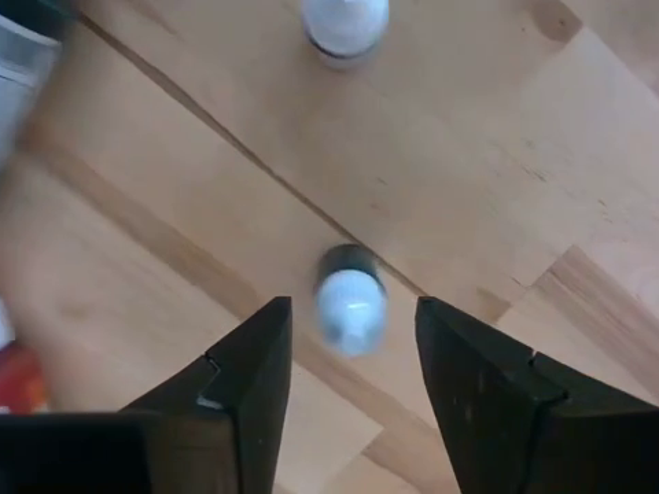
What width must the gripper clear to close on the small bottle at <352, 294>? Approximately 0.018 meters
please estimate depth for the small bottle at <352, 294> Approximately 0.114 meters
